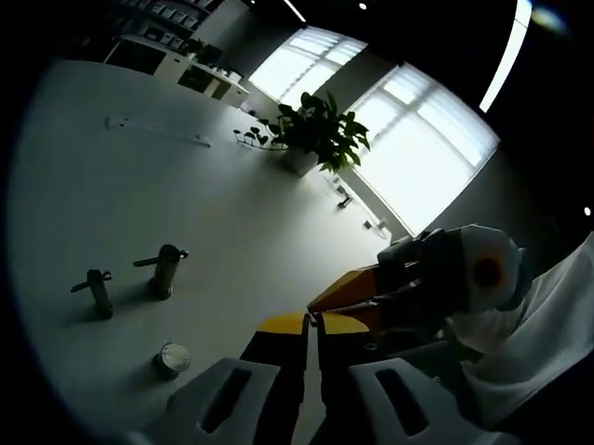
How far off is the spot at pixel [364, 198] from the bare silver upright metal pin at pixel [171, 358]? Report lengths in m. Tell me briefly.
Straight line: 2.481 m.
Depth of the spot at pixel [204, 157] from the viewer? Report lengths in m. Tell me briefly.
Its depth is about 0.409 m.
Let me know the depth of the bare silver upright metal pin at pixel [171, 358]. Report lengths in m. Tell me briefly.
It's roughly 0.083 m from the lens.
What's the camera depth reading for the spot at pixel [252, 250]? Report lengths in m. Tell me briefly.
It's roughly 0.317 m from the lens.
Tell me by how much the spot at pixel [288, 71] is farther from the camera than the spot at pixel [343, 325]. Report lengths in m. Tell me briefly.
Just about 2.811 m.
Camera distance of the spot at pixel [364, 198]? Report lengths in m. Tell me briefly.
That's 2.359 m.
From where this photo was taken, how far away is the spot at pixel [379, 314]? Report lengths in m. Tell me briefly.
It's roughly 0.123 m from the lens.
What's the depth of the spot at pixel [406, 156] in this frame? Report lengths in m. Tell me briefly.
It's roughly 2.116 m from the lens.
